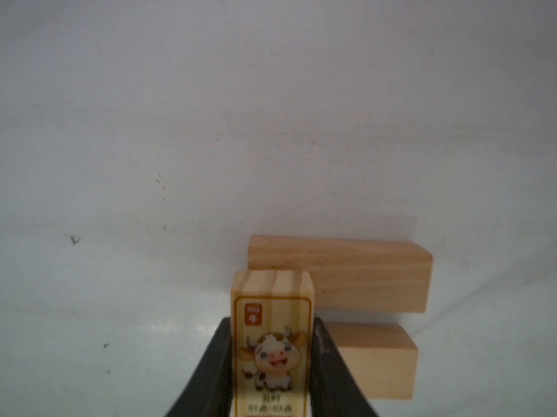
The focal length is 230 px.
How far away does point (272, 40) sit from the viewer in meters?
0.092

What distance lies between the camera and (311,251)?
3.81 inches

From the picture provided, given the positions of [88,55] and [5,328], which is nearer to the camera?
[88,55]

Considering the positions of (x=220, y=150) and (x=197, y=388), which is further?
(x=220, y=150)

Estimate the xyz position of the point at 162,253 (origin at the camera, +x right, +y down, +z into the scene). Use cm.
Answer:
(-5.4, 1.9, 10.7)

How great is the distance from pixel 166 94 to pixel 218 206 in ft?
0.161

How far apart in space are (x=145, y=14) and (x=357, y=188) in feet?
0.363

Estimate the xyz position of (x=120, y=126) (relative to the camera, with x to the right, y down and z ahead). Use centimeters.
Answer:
(-6.8, -3.3, 9.6)

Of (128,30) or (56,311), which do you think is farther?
(56,311)

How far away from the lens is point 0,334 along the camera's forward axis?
112 mm

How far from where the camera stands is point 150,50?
9.2cm

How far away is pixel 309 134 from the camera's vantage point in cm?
9.9

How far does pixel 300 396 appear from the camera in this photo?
0.282 feet

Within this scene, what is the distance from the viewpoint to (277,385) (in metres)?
0.085

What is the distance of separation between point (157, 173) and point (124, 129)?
22 millimetres

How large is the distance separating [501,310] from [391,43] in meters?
0.125

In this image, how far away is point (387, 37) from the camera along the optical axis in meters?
0.094

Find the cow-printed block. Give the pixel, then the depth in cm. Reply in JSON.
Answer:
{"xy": [271, 288], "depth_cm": 8.1}
